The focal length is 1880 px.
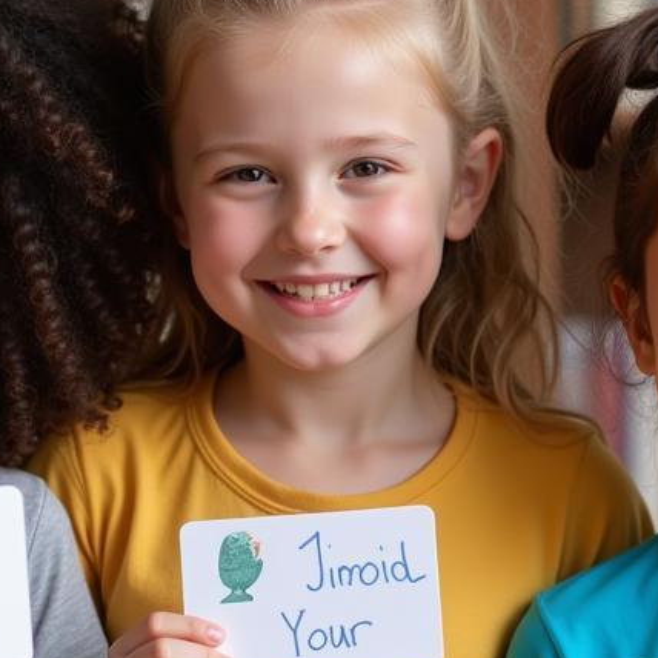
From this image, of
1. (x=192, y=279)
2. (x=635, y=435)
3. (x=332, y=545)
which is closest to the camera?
(x=332, y=545)

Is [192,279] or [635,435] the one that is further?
[635,435]

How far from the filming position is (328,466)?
134cm

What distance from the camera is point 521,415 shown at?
1395 millimetres

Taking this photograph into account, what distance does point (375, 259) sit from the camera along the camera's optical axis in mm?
1281

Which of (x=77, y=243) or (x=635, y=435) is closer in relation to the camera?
(x=77, y=243)

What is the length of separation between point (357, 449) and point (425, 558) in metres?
0.18

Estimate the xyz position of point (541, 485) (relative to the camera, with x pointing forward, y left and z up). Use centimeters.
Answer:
(135, -15, -11)

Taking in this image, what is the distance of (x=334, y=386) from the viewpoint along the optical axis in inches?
53.5

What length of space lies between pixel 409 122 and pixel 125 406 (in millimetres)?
299

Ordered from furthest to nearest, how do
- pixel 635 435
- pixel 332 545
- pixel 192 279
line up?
1. pixel 635 435
2. pixel 192 279
3. pixel 332 545

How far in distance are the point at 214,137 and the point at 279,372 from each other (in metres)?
0.18

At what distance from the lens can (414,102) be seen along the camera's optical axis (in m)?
1.31

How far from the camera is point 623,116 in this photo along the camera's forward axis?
138 centimetres

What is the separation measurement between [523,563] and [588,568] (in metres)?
0.05

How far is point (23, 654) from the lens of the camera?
3.64ft

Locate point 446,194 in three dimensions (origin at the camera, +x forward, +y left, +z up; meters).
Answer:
(1.35, -0.08, 0.10)

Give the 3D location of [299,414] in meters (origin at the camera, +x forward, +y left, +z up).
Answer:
(1.36, 0.02, -0.06)

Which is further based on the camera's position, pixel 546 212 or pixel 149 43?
pixel 546 212

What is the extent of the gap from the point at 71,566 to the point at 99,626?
4 centimetres

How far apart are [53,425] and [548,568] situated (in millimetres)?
364

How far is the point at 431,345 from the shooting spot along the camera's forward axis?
1.45 m

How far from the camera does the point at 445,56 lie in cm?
135
